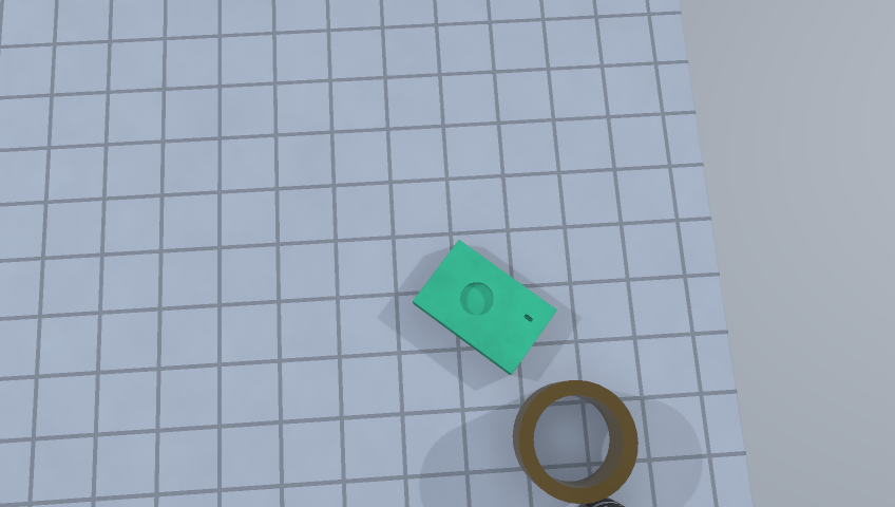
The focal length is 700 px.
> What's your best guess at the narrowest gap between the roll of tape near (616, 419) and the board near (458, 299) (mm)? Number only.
26
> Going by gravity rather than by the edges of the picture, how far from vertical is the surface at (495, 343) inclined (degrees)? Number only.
90
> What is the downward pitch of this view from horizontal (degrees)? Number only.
78
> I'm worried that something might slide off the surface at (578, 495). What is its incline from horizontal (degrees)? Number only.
0
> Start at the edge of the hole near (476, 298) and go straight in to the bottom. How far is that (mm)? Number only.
5
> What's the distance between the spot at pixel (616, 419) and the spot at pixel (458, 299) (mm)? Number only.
173
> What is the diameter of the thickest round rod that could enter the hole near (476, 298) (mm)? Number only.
31
